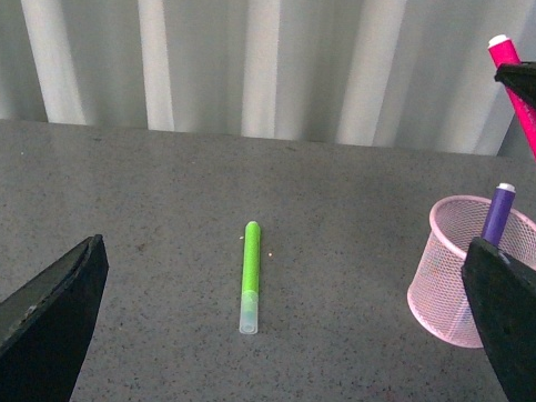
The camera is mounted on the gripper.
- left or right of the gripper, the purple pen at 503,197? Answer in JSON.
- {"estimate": "right"}
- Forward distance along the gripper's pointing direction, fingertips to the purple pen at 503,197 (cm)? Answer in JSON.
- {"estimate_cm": 22.6}
